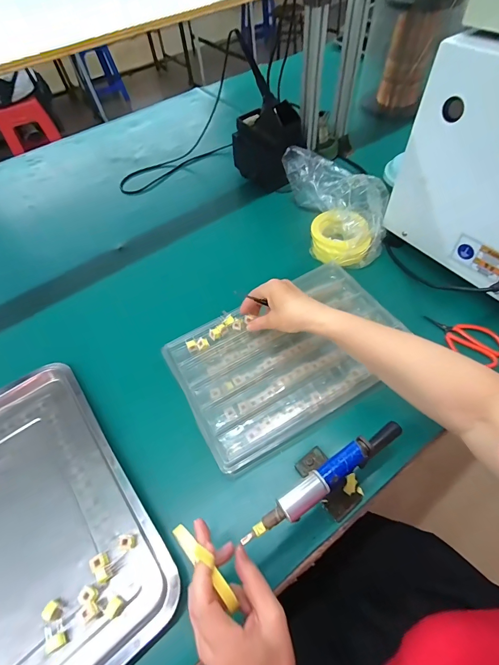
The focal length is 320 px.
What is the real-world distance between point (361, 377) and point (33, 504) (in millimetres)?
469

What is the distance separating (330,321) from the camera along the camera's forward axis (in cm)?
38.4

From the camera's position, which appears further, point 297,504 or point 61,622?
point 61,622

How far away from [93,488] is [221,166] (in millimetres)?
747

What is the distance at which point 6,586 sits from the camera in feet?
1.21

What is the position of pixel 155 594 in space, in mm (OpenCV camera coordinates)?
(-103, 286, 350)

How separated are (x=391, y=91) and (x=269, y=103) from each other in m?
0.47

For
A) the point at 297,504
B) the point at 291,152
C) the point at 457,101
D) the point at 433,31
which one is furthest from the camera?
the point at 433,31

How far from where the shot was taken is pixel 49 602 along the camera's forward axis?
0.35 m

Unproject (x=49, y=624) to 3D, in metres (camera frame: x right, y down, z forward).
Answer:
(-0.212, 0.309, 0.340)

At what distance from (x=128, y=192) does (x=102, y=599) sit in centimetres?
78.4

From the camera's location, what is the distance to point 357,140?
95.8 centimetres

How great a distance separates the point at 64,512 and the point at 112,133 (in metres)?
0.97

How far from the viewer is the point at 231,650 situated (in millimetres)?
245

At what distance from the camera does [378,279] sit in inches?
24.34

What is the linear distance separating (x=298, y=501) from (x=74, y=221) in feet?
2.57

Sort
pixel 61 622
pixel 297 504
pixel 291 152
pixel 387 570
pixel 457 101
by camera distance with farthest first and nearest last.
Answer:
1. pixel 291 152
2. pixel 387 570
3. pixel 457 101
4. pixel 61 622
5. pixel 297 504

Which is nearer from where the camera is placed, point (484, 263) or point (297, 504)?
point (297, 504)

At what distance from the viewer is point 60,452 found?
1.483 feet

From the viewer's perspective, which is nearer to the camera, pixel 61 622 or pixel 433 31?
pixel 61 622

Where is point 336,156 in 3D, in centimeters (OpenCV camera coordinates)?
(21.1, -42.9, 78.2)

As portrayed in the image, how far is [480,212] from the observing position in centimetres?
45.1

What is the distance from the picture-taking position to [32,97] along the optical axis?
69.84 inches
